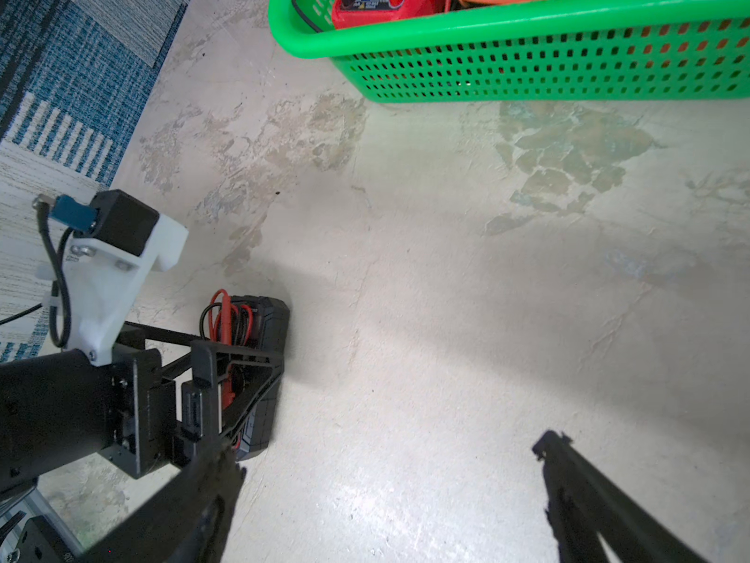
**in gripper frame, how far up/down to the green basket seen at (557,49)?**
It's 11.7 cm up in the gripper's frame.

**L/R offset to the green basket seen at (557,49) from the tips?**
Something like 9.6 cm to the right.

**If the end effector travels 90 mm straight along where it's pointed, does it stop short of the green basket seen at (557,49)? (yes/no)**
yes

